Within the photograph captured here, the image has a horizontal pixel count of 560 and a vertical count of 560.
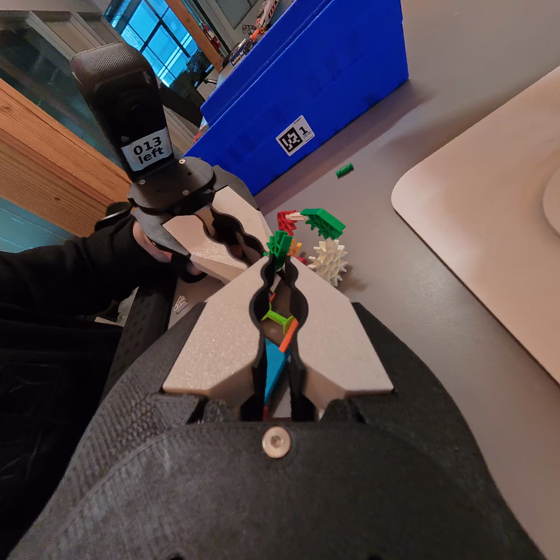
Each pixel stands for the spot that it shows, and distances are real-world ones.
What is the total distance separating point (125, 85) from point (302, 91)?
18.1 cm

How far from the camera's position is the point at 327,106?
268 millimetres

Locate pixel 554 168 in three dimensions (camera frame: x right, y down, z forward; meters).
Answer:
(0.152, -0.062, 0.130)

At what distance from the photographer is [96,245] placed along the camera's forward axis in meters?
0.366

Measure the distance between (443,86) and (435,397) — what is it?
0.285 meters

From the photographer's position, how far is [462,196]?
0.507 ft

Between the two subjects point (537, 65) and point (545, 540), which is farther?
point (537, 65)

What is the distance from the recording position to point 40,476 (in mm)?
236

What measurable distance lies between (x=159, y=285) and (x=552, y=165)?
42.7 centimetres

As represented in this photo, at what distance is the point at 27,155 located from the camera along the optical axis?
51.9 centimetres

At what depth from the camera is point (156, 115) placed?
173 mm

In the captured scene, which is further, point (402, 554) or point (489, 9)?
point (489, 9)

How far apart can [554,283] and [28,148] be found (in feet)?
2.748

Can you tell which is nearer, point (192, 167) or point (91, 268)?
point (192, 167)

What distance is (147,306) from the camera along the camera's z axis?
0.351 metres

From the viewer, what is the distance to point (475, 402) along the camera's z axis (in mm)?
108

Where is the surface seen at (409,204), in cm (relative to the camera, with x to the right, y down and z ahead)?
(9.8, -5.7, 17.7)

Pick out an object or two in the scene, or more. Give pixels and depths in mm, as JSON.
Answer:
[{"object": "blue bin", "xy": [303, 91], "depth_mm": 252}, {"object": "loose green rod", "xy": [344, 169], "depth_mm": 243}]
